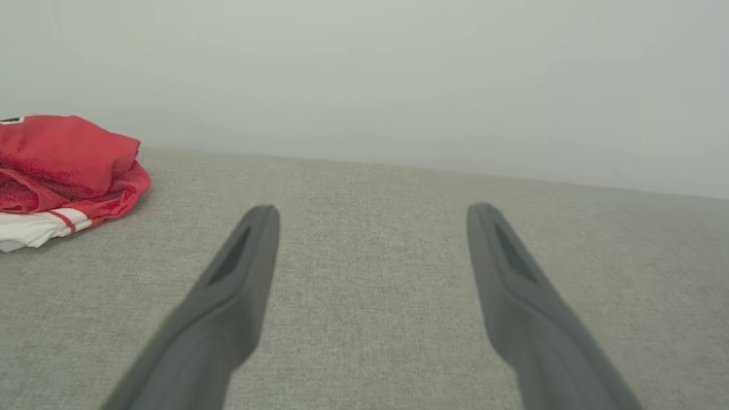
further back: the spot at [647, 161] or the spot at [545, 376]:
the spot at [647, 161]
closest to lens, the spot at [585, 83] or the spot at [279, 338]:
the spot at [279, 338]
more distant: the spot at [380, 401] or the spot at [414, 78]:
the spot at [414, 78]
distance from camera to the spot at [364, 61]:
61 cm
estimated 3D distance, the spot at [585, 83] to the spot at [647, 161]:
18 cm
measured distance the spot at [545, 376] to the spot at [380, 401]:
20 cm
